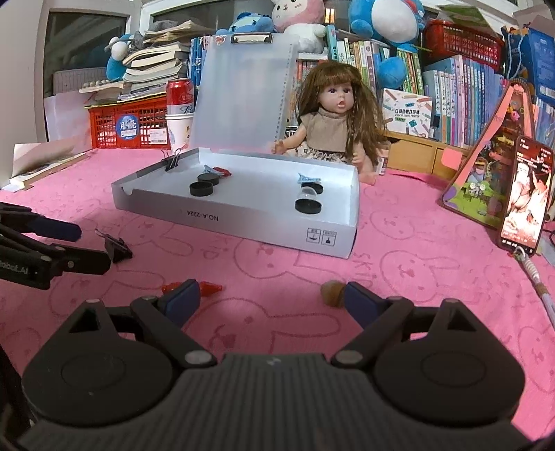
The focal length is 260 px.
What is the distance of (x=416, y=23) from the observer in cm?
44.5

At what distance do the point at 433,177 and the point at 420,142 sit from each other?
8.3 centimetres

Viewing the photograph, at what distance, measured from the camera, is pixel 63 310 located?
0.15m

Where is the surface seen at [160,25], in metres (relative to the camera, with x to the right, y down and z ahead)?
(-0.364, -0.625, 0.588)

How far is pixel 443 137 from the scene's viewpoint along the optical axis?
1.577ft

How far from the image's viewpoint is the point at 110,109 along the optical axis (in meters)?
0.63

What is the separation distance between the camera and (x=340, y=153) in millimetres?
489

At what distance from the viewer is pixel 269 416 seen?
0.04 metres

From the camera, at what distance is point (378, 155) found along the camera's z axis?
0.47 meters

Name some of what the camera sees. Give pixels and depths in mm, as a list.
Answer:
- doll [333,118]: 463 mm
- box [242,222]: 251 mm
- pink house-shaped stand [486,173]: 310 mm
- upright clipboard [242,90]: 522 mm
- brown ball [331,293]: 182 mm
- red clip [207,288]: 183 mm

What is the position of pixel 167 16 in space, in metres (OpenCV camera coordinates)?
(-0.413, -0.788, 0.694)

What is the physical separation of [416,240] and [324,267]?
0.14 m

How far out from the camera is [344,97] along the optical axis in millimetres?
428

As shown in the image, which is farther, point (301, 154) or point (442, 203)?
point (301, 154)

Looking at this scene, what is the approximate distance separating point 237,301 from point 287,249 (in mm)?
82

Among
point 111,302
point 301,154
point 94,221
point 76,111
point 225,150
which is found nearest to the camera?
point 111,302

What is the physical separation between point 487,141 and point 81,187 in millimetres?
686

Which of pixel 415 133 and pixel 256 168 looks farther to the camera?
pixel 415 133
